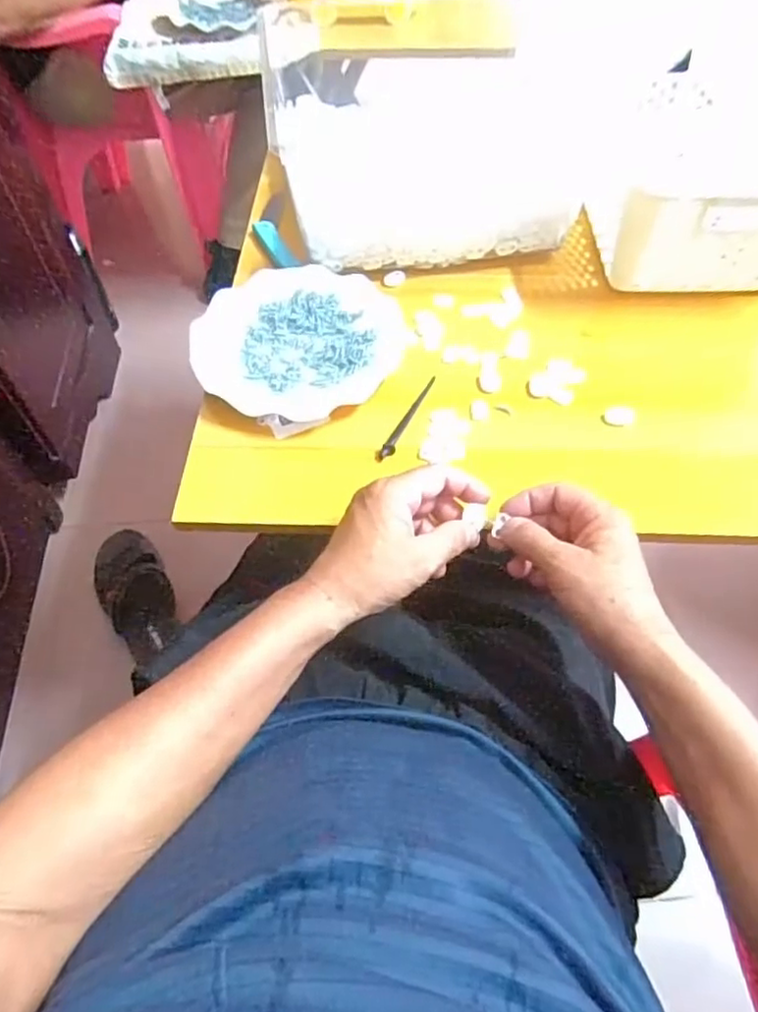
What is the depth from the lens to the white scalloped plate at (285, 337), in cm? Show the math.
Edge pixels: (189, 343), (406, 343)
True size across the view ≈ 19.5 cm
Apparent size = 406 − 189 = 217 px
Focal length ≈ 640 px
Distance from the camera = focal length × true size / apparent size = 640 × 19.5 / 217 = 57.5 cm
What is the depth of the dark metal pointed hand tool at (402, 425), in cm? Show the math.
Edge pixels: (435, 377), (375, 460)
True size across the view ≈ 8.6 cm
Apparent size = √((435 − 375)² + (460 − 377)²) = 102 px
Distance from the camera = focal length × true size / apparent size = 640 × 8.6 / 102 = 54.0 cm
